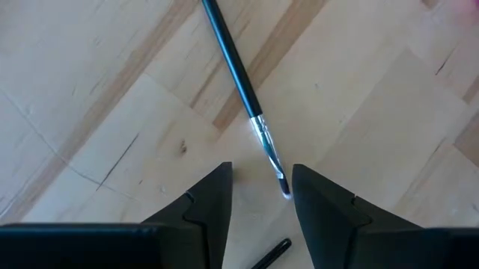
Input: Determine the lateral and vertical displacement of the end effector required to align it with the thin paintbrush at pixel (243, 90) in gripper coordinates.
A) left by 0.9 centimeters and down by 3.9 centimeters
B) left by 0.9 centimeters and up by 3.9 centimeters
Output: B
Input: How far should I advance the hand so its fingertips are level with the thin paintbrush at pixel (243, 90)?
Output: 0.7 centimeters
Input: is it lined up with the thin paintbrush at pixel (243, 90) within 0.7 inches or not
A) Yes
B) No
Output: B
